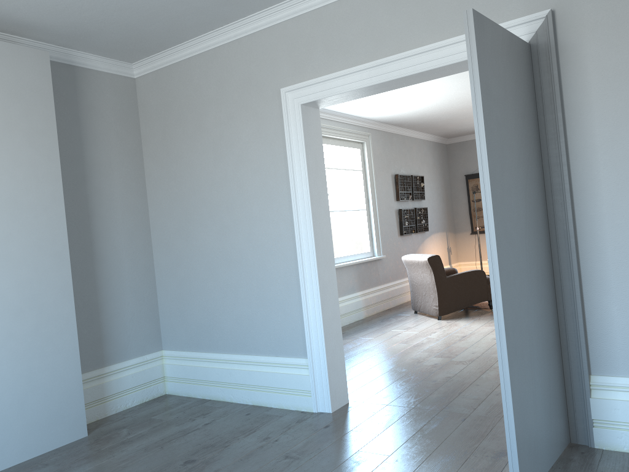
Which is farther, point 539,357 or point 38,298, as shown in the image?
point 38,298

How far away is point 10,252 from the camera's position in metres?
3.36

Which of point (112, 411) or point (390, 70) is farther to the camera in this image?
point (112, 411)

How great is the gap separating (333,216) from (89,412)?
972 inches

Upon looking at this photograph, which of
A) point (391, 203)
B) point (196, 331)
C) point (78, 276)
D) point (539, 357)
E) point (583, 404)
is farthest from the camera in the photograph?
point (391, 203)

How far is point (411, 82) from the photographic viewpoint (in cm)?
334

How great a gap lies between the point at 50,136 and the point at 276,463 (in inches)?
100.0

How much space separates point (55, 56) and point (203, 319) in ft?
7.35

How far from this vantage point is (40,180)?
3.55 metres

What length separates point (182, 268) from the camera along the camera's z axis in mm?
4387

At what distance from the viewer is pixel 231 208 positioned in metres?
4.05

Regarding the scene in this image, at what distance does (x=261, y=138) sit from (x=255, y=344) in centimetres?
149

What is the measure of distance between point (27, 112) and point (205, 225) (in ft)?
4.68

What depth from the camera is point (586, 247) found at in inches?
107

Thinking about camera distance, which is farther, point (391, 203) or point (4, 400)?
point (391, 203)

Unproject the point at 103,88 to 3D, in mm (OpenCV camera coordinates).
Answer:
(-1674, -1144, 4321)

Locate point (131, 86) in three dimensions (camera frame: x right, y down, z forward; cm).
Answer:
(-153, -121, 454)

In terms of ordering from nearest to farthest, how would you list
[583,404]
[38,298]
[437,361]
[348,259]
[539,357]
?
[539,357] → [583,404] → [38,298] → [437,361] → [348,259]

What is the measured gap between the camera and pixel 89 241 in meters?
4.11

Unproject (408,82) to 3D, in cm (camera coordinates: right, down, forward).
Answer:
(58, -92, 335)

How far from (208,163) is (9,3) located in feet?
5.24

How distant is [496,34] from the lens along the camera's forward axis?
2.44m

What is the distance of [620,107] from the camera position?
2.60 m
